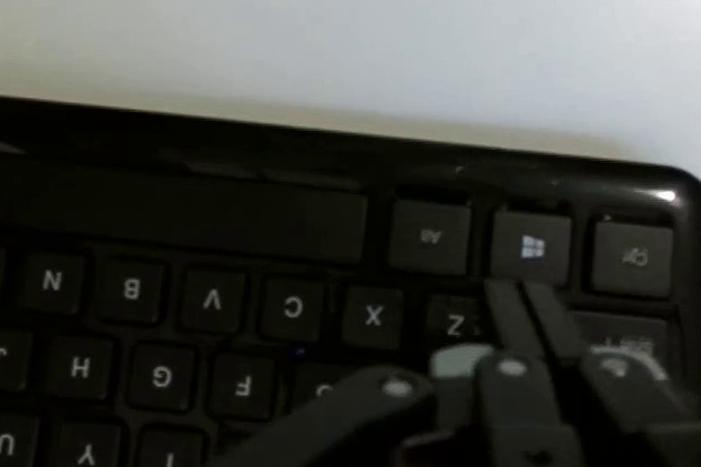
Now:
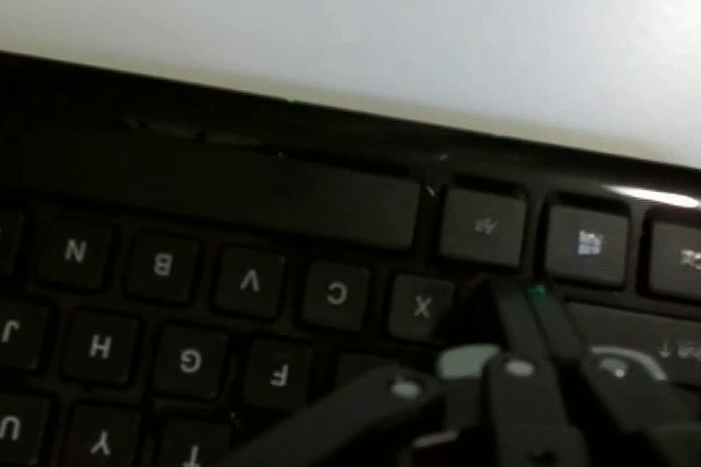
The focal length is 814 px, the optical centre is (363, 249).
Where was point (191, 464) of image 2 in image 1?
out of view
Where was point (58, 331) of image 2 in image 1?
[41, 355]
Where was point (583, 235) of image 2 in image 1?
[527, 239]
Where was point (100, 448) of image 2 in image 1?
[86, 459]
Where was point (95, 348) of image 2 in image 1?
[76, 369]
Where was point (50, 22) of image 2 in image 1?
[20, 57]
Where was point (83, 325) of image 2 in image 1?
[64, 348]
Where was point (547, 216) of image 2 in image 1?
[491, 222]
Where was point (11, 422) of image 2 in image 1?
[6, 438]
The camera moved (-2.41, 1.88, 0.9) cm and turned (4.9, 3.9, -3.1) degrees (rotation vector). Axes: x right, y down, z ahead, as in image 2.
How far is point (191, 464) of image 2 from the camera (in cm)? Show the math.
Same point in image 1: out of view, so can't triangulate
Depth by eye ≈ 16.8 cm
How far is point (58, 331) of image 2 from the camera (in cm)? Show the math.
Same point in image 1: (41, 355)
Lens distortion: small
Without the rotation = (41, 355) rotated by (-4.9, -3.9, 3.1) degrees = (-38, 411)
Parallax in x = -38 - 58 = -96 px
Pixels from centre = -38 - 363 = -401 px
Depth = (focal length × move right - pixels from centre × move ahead) / parallax = (814 × (-2.41) - (-401) × 0.9) / (-96) = (-1961.74 - (-360.9)) / (-96) = -1600.84 / (-96) = 16.7 cm
